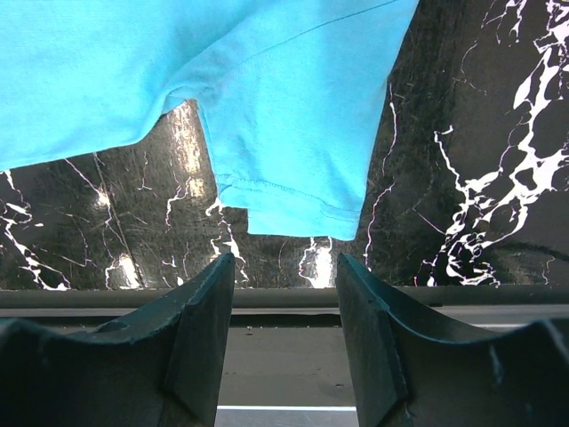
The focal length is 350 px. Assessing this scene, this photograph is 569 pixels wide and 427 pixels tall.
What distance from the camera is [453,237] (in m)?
0.237

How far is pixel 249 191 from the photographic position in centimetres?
21.3

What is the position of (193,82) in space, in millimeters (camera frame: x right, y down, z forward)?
(-46, -66, 170)

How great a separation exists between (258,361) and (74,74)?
0.860 ft

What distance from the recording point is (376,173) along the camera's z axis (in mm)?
213

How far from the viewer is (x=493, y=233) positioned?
0.767 feet

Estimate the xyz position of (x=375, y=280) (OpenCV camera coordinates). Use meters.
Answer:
(0.028, 0.020, 0.112)

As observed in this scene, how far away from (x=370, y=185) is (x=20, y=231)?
0.249 meters

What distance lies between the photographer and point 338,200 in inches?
8.41

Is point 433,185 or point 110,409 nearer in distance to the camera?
point 110,409

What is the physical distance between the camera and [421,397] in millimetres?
60

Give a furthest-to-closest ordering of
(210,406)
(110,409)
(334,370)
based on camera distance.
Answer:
(334,370)
(210,406)
(110,409)

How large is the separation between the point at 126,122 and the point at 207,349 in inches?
5.89

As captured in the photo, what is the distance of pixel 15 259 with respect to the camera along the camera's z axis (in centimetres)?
26.4

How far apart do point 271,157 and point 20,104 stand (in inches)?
5.74

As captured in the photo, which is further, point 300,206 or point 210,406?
point 300,206

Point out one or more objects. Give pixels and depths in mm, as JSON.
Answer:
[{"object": "sleeve", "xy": [293, 178], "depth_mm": 209}]

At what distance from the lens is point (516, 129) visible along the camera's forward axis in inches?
7.66
